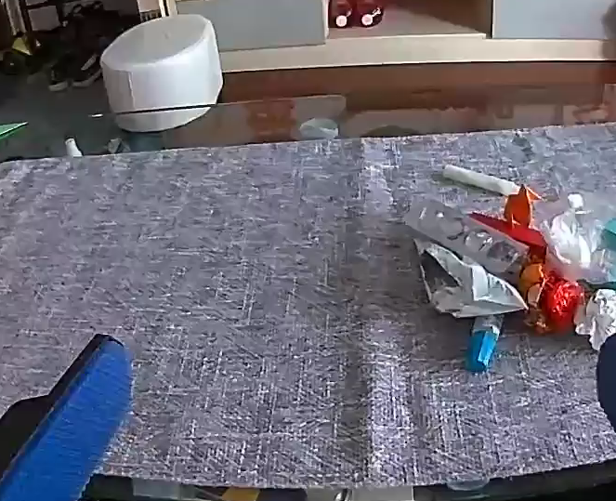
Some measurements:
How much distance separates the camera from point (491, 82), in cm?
159.1 centimetres
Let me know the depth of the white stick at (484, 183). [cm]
52.7 centimetres
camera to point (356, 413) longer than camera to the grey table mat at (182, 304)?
no
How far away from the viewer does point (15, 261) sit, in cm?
52.8 centimetres
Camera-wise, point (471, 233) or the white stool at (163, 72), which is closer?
point (471, 233)
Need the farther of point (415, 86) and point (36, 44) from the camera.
point (36, 44)
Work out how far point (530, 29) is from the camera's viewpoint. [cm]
156.4 centimetres
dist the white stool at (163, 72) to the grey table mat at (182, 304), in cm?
101.5 centimetres
